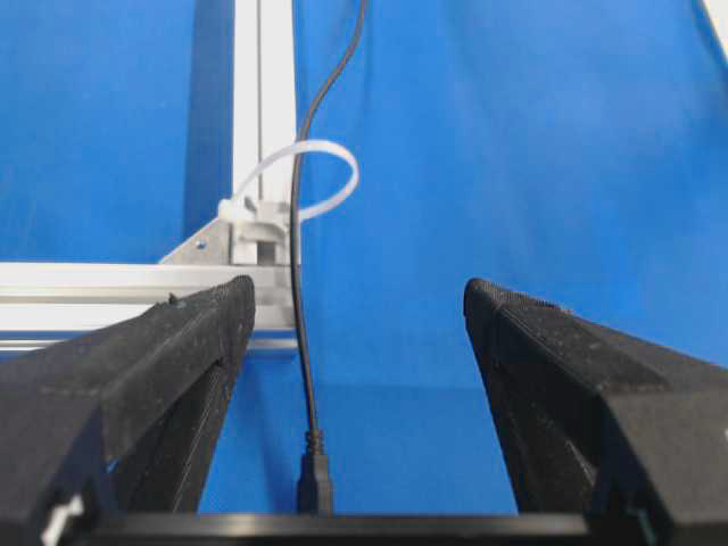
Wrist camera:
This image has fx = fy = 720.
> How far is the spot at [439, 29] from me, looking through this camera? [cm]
It's roughly 43.1 centimetres from the lens.
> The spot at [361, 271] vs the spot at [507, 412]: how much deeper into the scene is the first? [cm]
Approximately 20.3 centimetres.
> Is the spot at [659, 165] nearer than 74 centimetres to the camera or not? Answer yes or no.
Yes
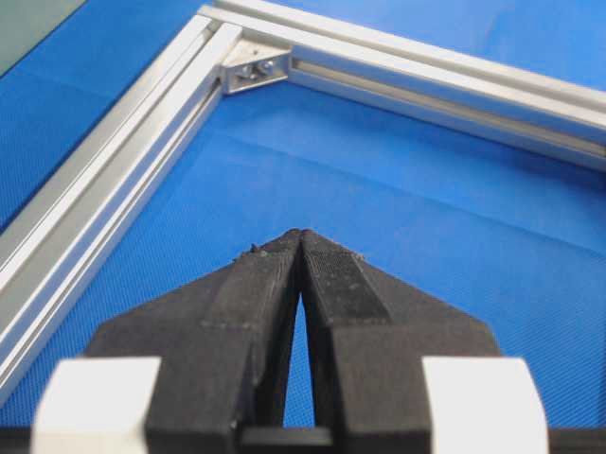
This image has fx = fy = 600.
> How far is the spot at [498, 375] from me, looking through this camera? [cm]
It's roughly 6.7 centimetres from the lens.
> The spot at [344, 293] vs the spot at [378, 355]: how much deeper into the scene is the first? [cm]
Approximately 2.5 centimetres.
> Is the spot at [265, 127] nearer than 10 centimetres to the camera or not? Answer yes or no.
No
